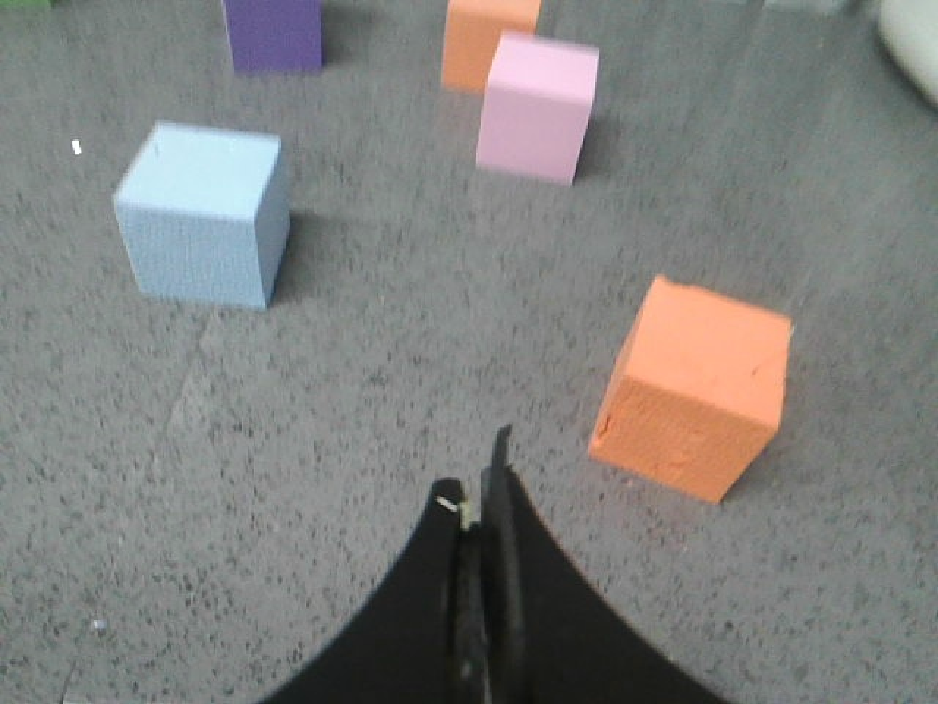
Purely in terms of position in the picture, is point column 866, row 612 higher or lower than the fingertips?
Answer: Lower.
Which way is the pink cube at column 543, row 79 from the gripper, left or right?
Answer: Right.
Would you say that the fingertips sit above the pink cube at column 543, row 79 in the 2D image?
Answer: No.
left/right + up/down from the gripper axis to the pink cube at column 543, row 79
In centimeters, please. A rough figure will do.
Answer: Right 4 centimeters; up 6 centimeters.
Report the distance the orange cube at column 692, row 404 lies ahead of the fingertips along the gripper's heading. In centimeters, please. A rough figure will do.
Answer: Around 15 centimeters.
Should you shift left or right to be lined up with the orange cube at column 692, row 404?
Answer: Right.
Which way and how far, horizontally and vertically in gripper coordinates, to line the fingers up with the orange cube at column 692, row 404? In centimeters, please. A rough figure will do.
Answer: Right 8 centimeters; down 5 centimeters.
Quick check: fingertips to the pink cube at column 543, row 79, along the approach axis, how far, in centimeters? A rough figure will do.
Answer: Around 34 centimeters.
